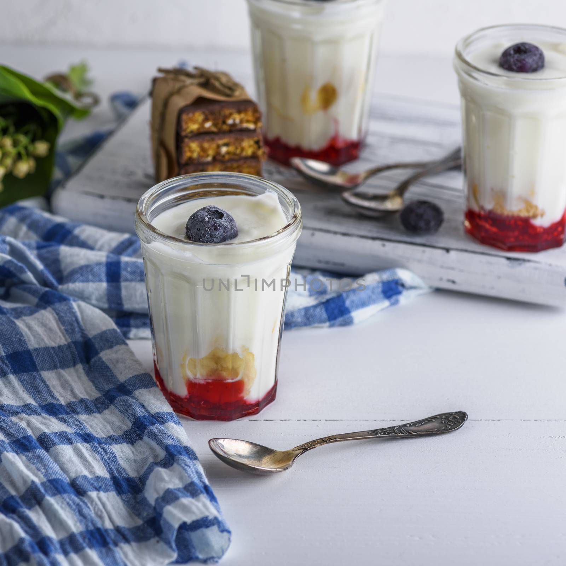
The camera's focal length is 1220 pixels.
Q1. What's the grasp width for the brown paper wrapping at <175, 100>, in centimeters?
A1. approximately 5.5 centimeters

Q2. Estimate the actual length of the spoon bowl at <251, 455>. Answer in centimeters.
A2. approximately 3.8 centimeters

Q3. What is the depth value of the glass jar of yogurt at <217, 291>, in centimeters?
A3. approximately 53.7 centimeters

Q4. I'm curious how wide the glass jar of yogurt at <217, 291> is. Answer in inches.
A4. approximately 2.5 inches

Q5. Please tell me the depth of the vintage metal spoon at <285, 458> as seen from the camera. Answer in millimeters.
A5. approximately 544 millimeters

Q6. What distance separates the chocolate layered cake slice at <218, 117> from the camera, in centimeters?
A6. approximately 66.8 centimeters

